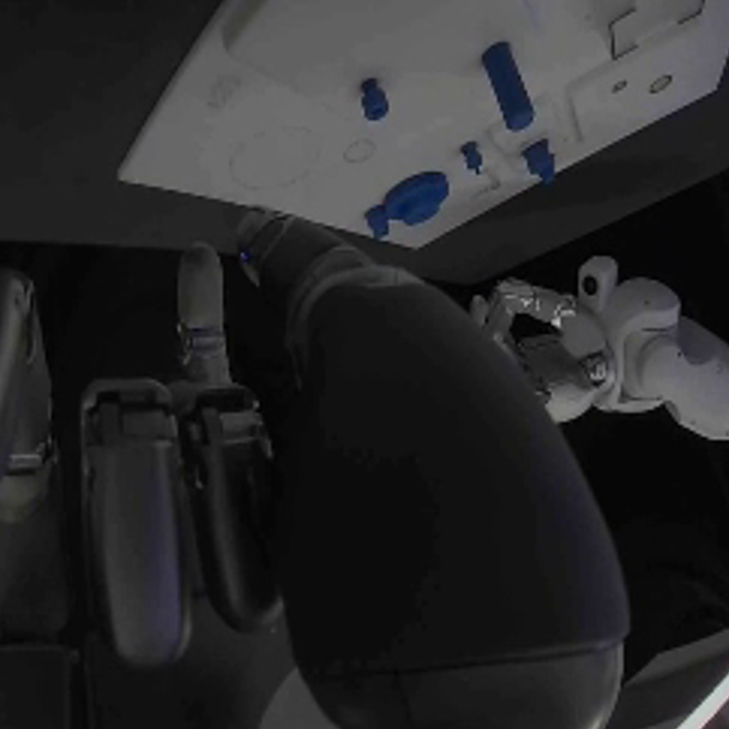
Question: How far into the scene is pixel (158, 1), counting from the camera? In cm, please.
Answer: 12.4

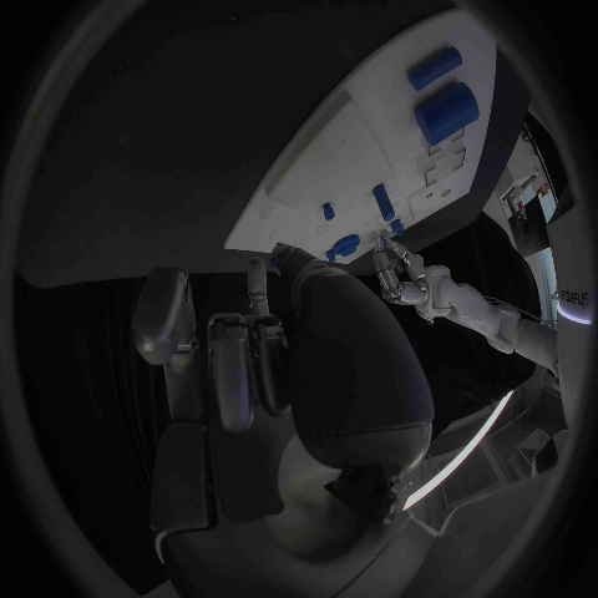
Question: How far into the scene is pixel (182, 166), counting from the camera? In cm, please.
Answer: 10.9

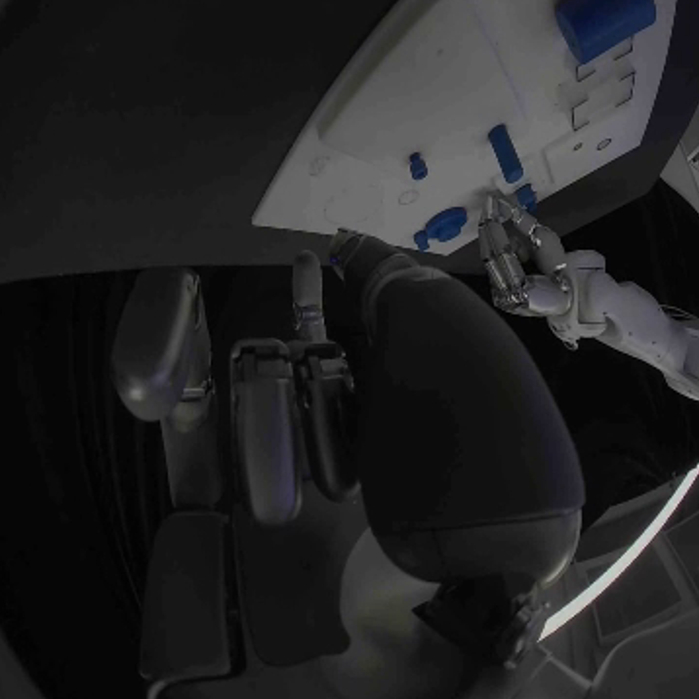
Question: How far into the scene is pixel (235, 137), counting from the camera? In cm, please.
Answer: 14.2

